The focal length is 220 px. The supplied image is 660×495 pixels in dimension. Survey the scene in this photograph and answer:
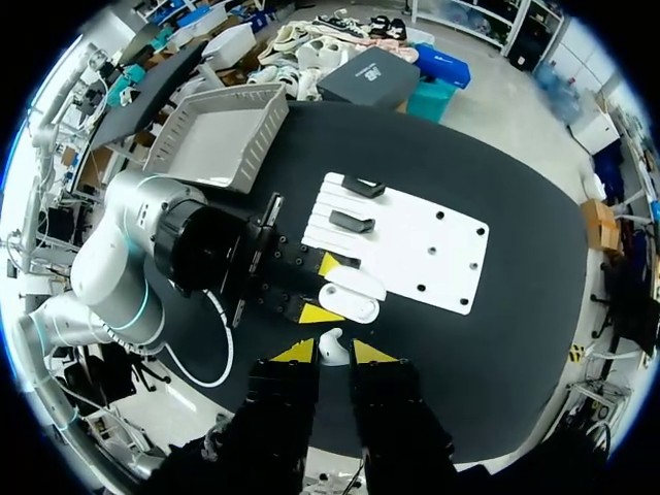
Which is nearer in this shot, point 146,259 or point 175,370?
point 175,370

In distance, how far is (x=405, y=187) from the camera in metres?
0.340

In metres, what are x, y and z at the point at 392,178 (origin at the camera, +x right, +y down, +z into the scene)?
(0.098, -0.137, 0.344)

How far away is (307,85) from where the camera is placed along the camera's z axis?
610 millimetres

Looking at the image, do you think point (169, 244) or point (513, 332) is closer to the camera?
point (169, 244)

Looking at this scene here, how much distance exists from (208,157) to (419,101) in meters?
1.060

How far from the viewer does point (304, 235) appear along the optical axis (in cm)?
34.8

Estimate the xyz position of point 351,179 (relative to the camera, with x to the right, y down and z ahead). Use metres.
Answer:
(0.025, -0.122, 0.319)

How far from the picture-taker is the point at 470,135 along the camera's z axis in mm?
1071

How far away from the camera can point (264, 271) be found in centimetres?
20.3

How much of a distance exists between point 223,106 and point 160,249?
0.501 meters

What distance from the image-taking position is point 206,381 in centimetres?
36.5

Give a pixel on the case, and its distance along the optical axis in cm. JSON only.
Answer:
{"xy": [352, 305], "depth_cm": 16.8}

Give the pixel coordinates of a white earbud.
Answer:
(330, 344)

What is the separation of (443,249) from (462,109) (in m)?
1.516

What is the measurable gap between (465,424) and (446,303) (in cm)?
28.1

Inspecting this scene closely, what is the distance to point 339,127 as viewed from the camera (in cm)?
36.8

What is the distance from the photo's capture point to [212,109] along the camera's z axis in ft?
1.356

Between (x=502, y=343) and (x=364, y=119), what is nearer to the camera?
(x=502, y=343)
